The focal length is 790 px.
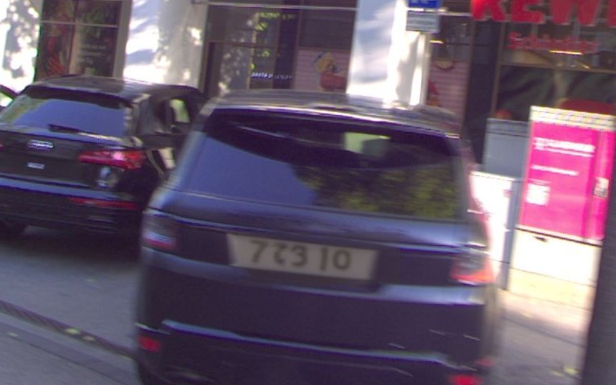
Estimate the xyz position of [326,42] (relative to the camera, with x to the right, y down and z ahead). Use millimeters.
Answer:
(356, -2813, 15163)

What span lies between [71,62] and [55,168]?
468 inches

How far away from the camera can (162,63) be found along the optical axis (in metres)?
11.8

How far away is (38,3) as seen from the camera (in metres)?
14.6

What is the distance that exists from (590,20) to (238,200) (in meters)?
6.36

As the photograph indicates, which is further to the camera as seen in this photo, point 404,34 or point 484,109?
point 484,109

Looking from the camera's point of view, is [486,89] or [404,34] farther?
[486,89]

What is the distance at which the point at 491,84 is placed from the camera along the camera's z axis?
1260cm

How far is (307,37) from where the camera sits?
1480 centimetres

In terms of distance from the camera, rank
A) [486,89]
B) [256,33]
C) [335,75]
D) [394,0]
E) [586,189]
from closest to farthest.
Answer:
[586,189], [394,0], [486,89], [335,75], [256,33]

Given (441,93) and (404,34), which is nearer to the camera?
(404,34)

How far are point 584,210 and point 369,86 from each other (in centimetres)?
315

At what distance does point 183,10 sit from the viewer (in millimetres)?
12013

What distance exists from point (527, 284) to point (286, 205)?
4914mm

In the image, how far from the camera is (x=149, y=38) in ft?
38.4

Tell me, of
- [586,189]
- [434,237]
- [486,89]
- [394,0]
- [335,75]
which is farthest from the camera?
[335,75]

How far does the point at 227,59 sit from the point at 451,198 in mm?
15862

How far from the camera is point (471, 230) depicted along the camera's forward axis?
3652mm

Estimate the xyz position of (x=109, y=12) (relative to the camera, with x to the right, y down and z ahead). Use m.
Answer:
(-4.43, -3.88, 17.55)

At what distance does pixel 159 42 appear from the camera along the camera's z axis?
461 inches

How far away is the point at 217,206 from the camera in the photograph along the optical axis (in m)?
3.60

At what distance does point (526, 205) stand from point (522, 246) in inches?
15.8

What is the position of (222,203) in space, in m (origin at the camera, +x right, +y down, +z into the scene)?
(-0.39, 0.05, 3.71)
